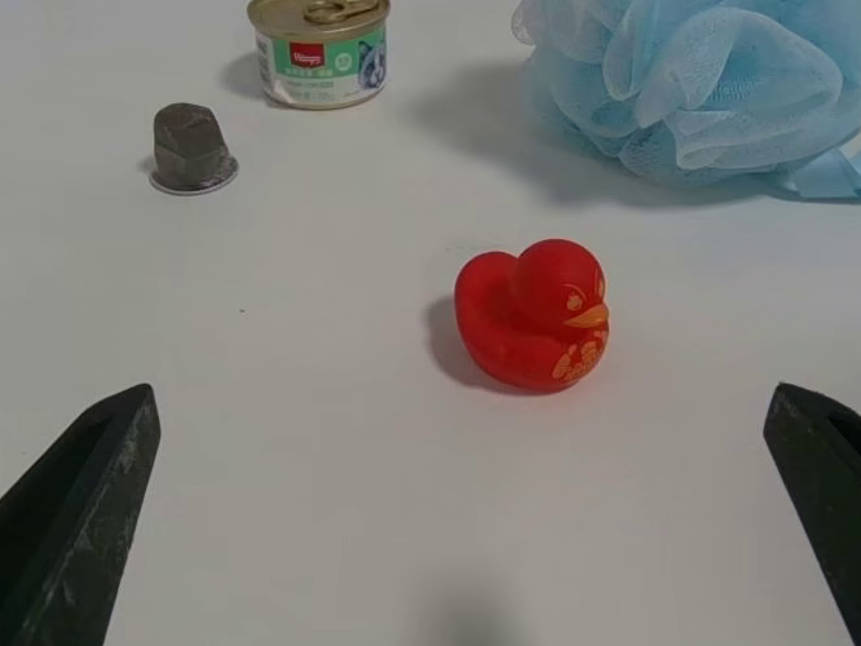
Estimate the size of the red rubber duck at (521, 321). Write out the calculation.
True span ~ 4.3 cm
Edge pixels: (461, 335), (604, 304)
Span in pixels = sqrt((604 - 461)**2 + (335 - 304)**2) = 146 px
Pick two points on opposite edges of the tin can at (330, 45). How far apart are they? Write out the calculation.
True span ~ 5.8 cm
Edge pixels: (257, 45), (385, 45)
Span in pixels = 385 - 257 = 128 px
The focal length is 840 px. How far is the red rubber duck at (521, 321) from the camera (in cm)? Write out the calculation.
Distance = focal length * true span / span in pixels = 840 * 4.3 / 146 = 24.7 cm
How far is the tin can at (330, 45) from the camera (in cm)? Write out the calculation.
Distance = focal length * true span / span in pixels = 840 * 5.8 / 128 = 38.1 cm
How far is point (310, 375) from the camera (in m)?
0.263
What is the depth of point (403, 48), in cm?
43.5
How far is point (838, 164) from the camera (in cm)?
31.0
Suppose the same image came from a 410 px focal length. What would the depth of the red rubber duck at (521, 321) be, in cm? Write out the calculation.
Distance = focal length * true span / span in pixels = 410 * 4.3 / 146 = 12.1 cm
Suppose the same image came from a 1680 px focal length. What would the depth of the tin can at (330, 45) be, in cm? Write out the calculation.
Distance = focal length * true span / span in pixels = 1680 * 5.8 / 128 = 76.1 cm
